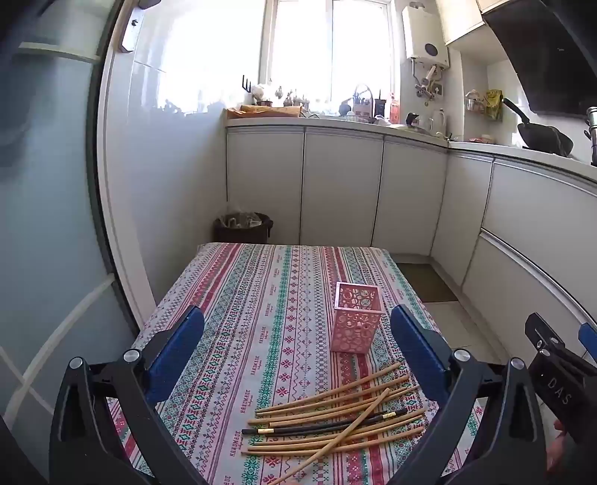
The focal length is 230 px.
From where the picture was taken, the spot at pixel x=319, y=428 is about 23 centimetres away.
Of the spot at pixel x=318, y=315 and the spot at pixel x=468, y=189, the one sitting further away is the spot at pixel x=468, y=189.
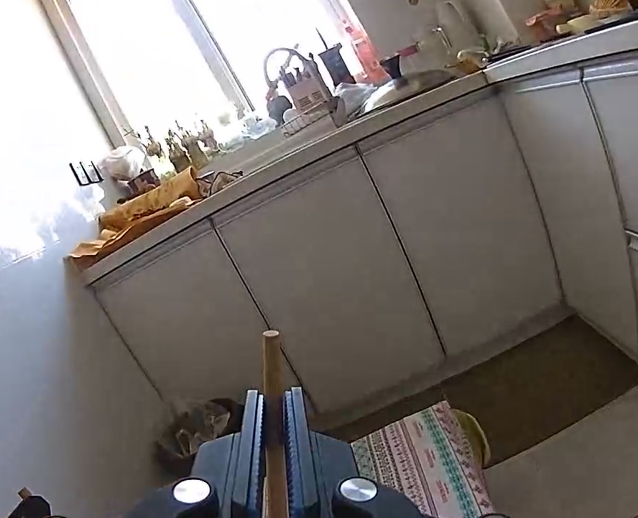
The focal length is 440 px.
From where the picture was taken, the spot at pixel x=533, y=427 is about 91 centimetres away.
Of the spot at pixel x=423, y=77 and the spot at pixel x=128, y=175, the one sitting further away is the spot at pixel x=128, y=175.
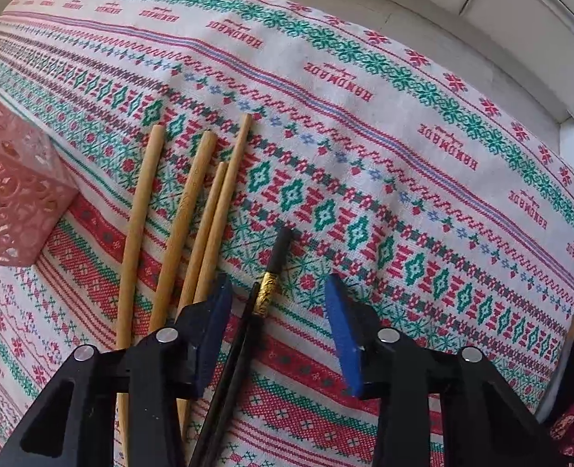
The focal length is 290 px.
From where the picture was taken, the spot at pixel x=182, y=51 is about 14 centimetres away.
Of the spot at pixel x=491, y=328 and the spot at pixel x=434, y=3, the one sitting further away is the spot at pixel x=434, y=3.
